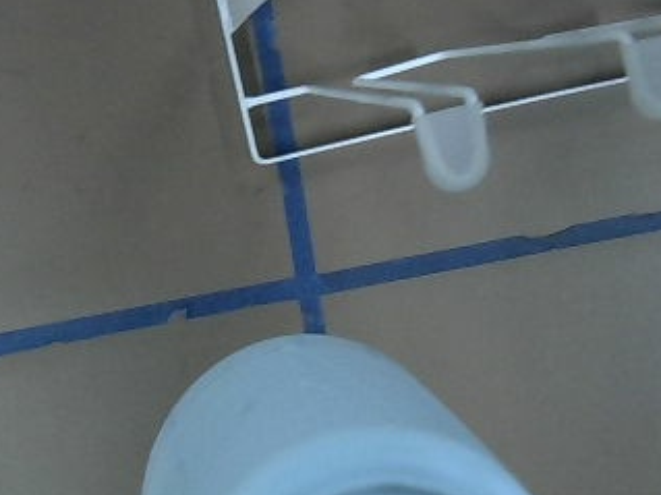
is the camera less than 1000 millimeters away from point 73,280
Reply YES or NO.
YES.
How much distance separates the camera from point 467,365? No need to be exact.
About 456 millimeters.
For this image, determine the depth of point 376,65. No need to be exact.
About 430 millimeters.
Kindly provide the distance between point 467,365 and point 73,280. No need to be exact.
About 186 millimeters.
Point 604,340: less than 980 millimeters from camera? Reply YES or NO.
YES.
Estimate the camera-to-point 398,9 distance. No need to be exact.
About 428 millimeters.
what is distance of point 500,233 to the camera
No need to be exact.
About 450 millimeters.
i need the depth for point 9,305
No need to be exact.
About 419 millimeters.
